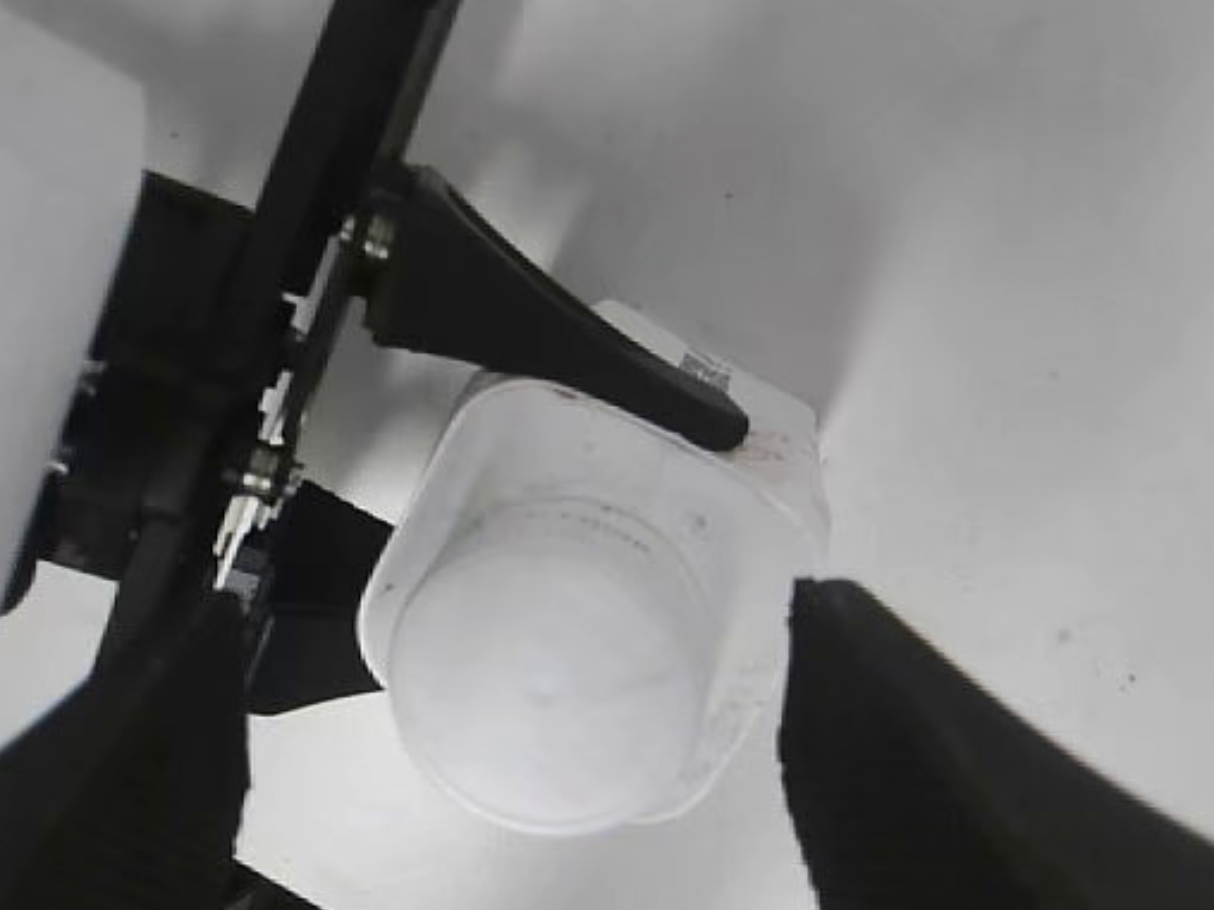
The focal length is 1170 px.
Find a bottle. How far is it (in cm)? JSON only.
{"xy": [739, 471], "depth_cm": 16.3}
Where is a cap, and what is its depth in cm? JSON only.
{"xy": [548, 669], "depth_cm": 13.9}
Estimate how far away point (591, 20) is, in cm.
23.7
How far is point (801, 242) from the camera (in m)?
0.239
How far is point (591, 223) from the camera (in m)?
0.248
